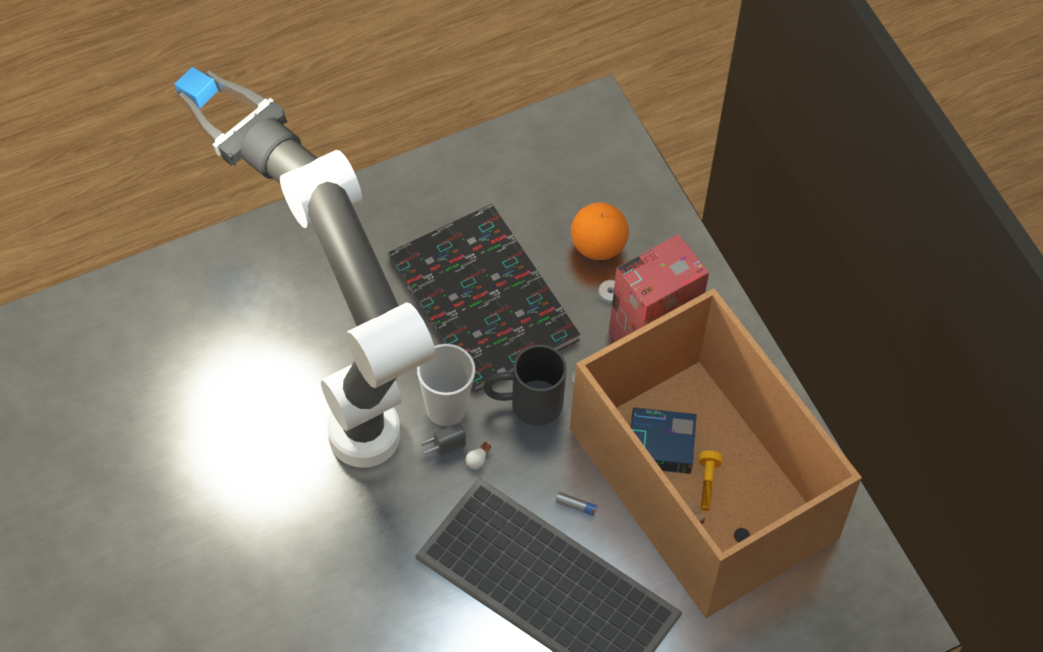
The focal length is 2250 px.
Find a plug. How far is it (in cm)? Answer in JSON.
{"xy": [447, 440], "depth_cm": 276.5}
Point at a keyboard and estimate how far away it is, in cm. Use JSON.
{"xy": [543, 579], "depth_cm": 270.1}
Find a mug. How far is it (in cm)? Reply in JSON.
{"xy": [534, 385], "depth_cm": 284.3}
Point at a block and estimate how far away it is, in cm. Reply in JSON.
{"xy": [196, 86], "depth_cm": 275.7}
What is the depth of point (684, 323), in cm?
274.1
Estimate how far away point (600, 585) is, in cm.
269.5
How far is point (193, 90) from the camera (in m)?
2.754
